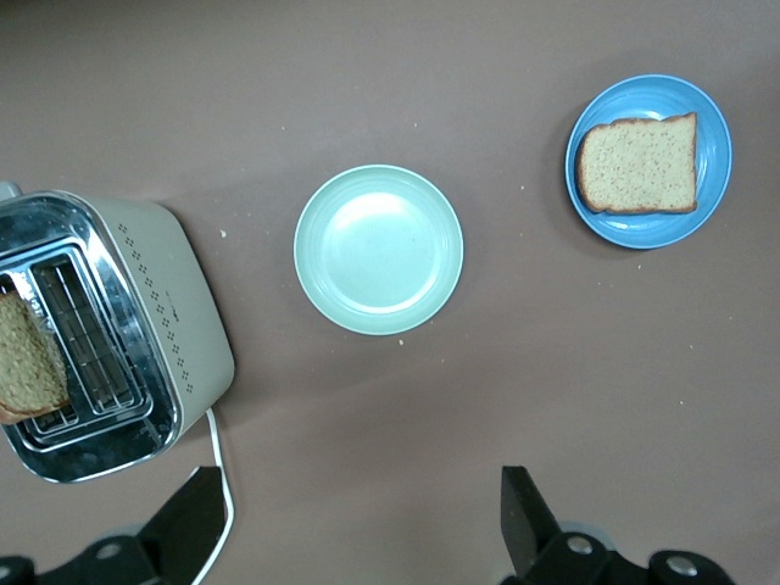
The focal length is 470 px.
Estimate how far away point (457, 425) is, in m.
0.61
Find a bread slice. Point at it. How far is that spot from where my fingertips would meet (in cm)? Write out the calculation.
Where the fingertips would meet: at (364, 476), depth ≈ 16.4 cm
Bread slice: at (635, 161), depth ≈ 54.8 cm
Ahead = object depth − fingertip depth = 54.8 − 16.4 = 38.4 cm
Right of the fingertips ≈ 29.3 cm
Down from the fingertips ≈ -22.2 cm
Total distance = √(ahead² + right² + down²) = √(38.4² + 29.3² + (-22.2)²) = 53.2 cm
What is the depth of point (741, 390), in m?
0.61
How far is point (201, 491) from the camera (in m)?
0.13
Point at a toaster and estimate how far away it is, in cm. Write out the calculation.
Pixel: (104, 268)
Opposite edges: (113, 198), (120, 469)
Span in the image = √((120 − 113)² + (469 − 198)²) = 271 px
Actual span ≈ 24.7 cm
Distance from the camera = focal length × actual span / span in the image = 470 × 24.7 / 271 = 42.8 cm
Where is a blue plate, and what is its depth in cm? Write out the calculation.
Pixel: (646, 96)
Opposite edges: (648, 74), (648, 248)
Span in the image = 248 − 74 = 174 px
Actual span ≈ 19.9 cm
Distance from the camera = focal length × actual span / span in the image = 470 × 19.9 / 174 = 53.8 cm
